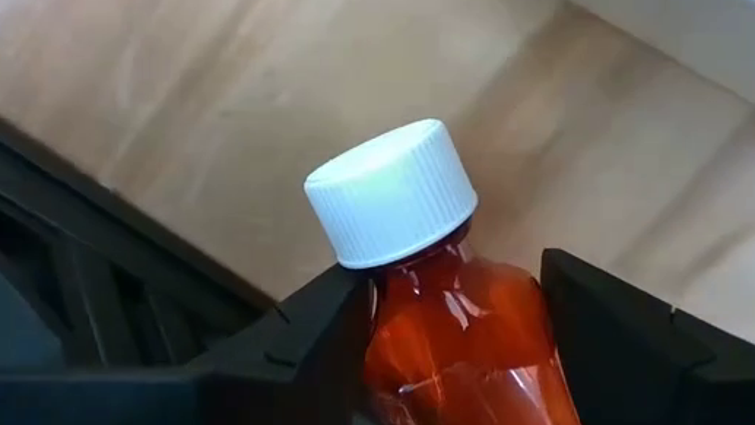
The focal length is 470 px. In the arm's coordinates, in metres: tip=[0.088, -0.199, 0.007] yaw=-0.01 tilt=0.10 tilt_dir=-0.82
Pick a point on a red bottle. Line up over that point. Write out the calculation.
Red bottle: at (466, 346)
Where the gripper would land: (461, 266)
Error right in the image ≈ -0.003 m
Error up in the image ≈ -0.002 m
Image right, in the arm's axes = (cos(yaw), sin(yaw)) = (cos(-0.01), sin(-0.01)) = (1.000, -0.010)
Image up, in the arm's axes = (-sin(yaw), cos(yaw)) = (0.010, 1.000)
Move = error right × image right + error up × image up = -0.003 × (1.000, -0.010) + (-0.002) × (0.010, 1.000) = (-0.003, -0.002) m
Target = tip + move = (0.088, -0.199) + (-0.003, -0.002) = (0.085, -0.201) m
Length of the move = √((-0.003)² + (-0.002)²) = 0.004 m
Already lined up (within 0.02 m)? 0.004 < 0.02, so yes
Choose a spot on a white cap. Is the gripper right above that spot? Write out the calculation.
White cap: at (390, 192)
Where the gripper would land: (461, 266)
Error right in the image ≈ -0.016 m
Error up in the image ≈ 0.026 m
Image right, in the arm's axes = (cos(yaw), sin(yaw)) = (cos(-0.01), sin(-0.01)) = (1.000, -0.010)
Image up, in the arm's axes = (-sin(yaw), cos(yaw)) = (0.010, 1.000)
Move = error right × image right + error up × image up = -0.016 × (1.000, -0.010) + 0.026 × (0.010, 1.000) = (-0.016, 0.026) m
Target = tip + move = (0.088, -0.199) + (-0.016, 0.026) = (0.072, -0.173) m
Length of the move = √((-0.016)² + 0.026²) = 0.031 m
Lined up (within 0.02 m)? 0.031 ≥ 0.02, so no
